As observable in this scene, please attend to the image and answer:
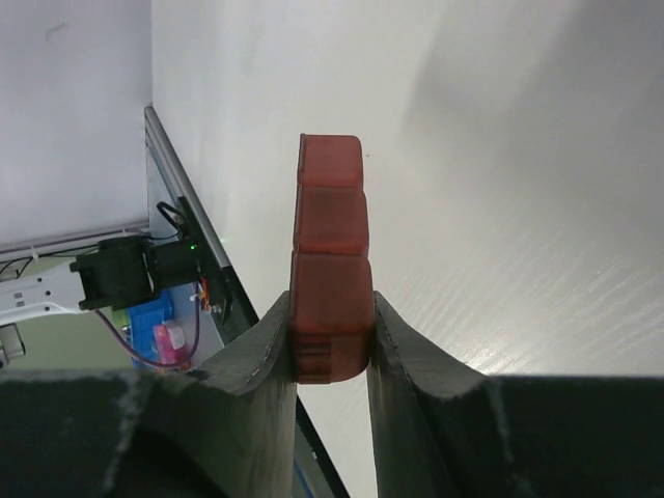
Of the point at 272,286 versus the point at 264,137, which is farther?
the point at 272,286

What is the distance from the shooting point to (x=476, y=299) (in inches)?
7.84

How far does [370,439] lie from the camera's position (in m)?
0.311

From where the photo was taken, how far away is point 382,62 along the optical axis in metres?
0.219

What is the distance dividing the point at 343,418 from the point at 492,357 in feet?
0.599

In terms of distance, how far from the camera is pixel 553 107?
0.151 m

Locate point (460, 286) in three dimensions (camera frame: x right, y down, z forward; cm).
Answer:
(6.3, 1.8, 20.6)

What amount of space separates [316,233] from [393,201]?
121mm

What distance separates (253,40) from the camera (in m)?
0.332

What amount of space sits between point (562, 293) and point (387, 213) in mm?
107

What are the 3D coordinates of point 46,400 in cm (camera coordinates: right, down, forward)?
(-2.4, 1.2, 3.3)

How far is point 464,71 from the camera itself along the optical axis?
17.9cm

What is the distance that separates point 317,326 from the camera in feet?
0.347

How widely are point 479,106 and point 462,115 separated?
10 millimetres

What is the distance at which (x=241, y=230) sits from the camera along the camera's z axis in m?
0.444

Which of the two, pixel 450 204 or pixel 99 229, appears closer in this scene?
pixel 450 204
